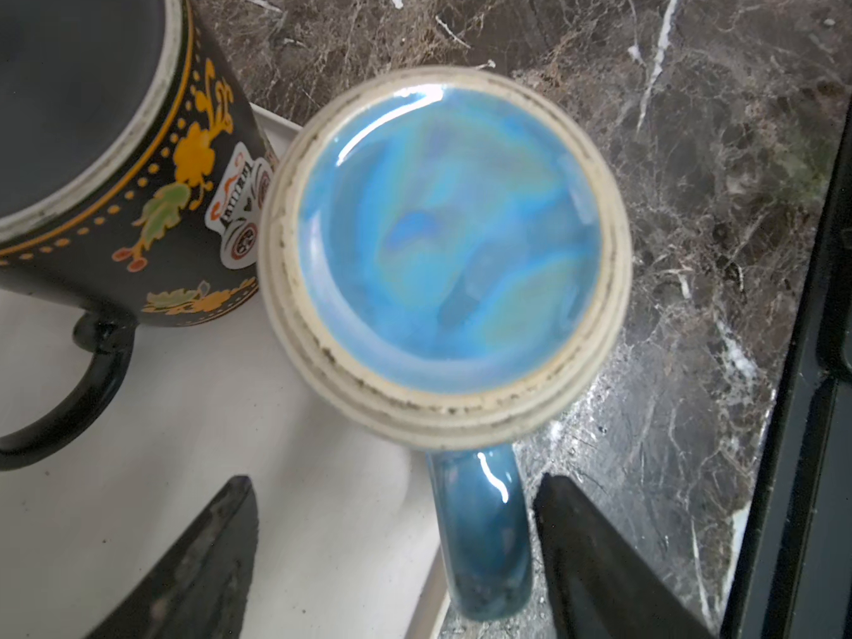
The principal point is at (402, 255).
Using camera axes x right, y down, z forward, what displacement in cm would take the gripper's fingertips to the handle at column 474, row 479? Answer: (1.7, -0.6, -0.1)
